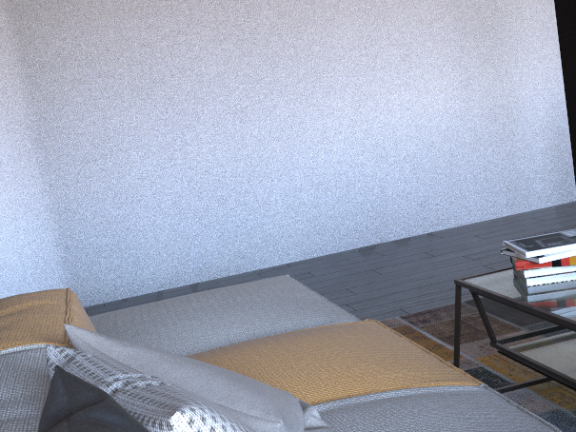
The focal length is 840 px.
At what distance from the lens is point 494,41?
18.2 feet

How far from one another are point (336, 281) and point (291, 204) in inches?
34.0

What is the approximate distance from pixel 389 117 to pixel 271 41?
892mm

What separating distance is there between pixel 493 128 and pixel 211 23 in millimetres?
1952

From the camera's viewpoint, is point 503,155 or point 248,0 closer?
point 248,0

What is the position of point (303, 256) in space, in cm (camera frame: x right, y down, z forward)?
(9, 26, 534)

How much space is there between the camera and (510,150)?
18.5 feet

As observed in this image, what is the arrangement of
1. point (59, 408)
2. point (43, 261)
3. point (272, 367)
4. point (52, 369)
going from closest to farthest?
point (59, 408) → point (52, 369) → point (272, 367) → point (43, 261)

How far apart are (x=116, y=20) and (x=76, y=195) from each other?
1052 millimetres

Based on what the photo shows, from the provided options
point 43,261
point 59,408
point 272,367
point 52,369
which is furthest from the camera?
point 43,261

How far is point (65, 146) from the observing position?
4.92 meters

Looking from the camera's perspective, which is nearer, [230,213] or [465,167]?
[230,213]

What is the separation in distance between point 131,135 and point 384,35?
1.69 m

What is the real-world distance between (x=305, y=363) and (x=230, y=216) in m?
3.34

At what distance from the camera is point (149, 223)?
200 inches

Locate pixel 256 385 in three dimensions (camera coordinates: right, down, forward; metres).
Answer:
(-0.05, 0.27, 1.34)

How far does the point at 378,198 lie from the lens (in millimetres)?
5434

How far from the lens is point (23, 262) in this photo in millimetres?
4917

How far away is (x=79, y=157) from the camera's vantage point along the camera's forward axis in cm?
495

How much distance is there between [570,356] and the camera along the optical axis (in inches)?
90.5

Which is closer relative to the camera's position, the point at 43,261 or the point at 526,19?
the point at 43,261

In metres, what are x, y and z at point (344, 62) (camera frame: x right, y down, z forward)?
(0.35, -0.95, 5.30)

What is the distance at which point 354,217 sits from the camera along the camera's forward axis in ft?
17.7
